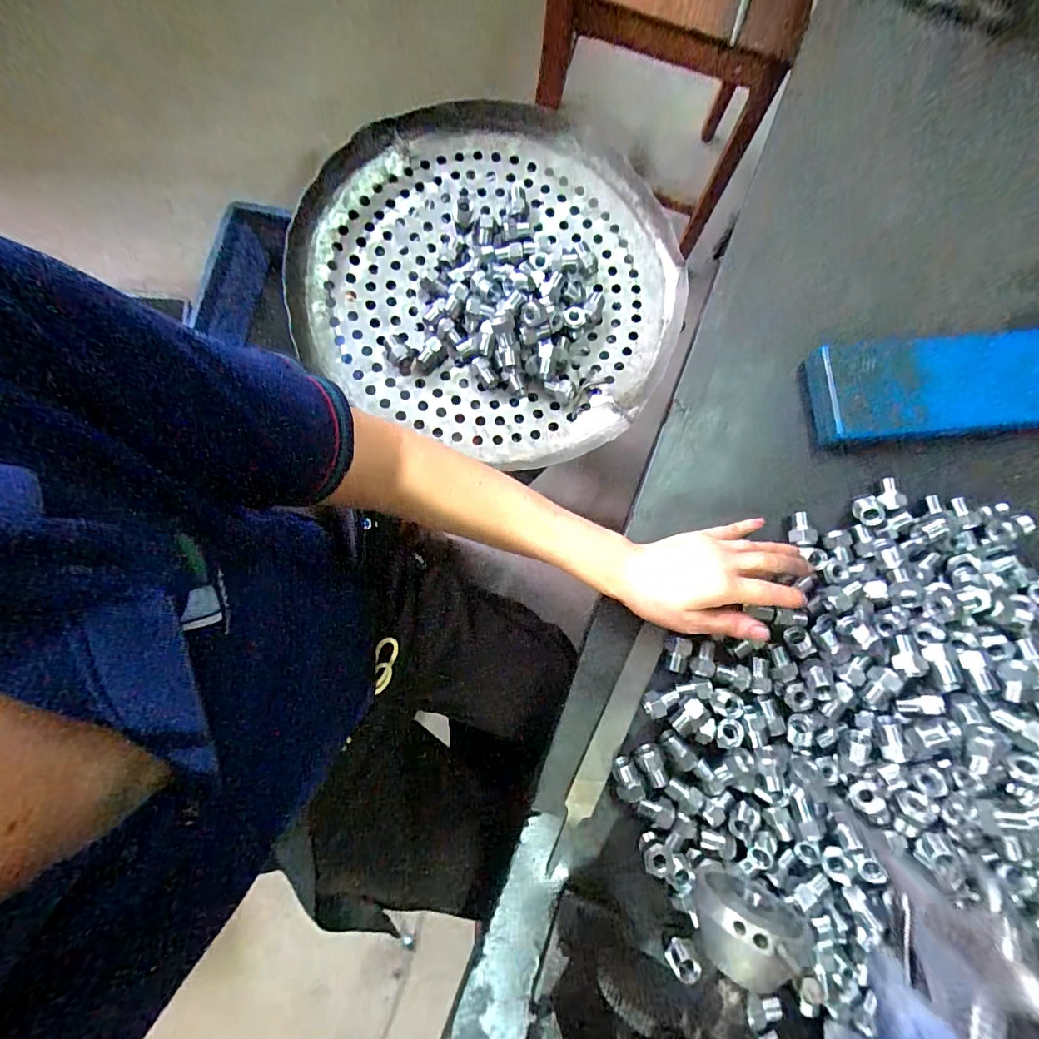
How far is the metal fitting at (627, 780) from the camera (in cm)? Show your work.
Edges: (624, 755), (633, 804)
Physical size ~ 4.0 cm
Size in pixels = sqrt((633 - 624)**2 + (804 - 755)**2) = 50 px
Focal length ~ 480 px
Distance from the camera = focal length * physical size / size in pixels = 480 * 4.0 / 50 = 38.4 cm
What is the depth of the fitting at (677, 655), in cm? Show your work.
Edges: (679, 636), (679, 673)
Physical size ~ 3.1 cm
Size in pixels = 673 - 636 = 37 px
Distance from the camera = focal length * physical size / size in pixels = 480 * 3.1 / 37 = 40.2 cm
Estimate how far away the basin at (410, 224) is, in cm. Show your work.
Edges: (283, 285), (688, 285)
Physical size ~ 41.4 cm
Size in pixels = 688 - 283 = 405 px
Distance from the camera = focal length * physical size / size in pixels = 480 * 41.4 / 405 = 49.1 cm
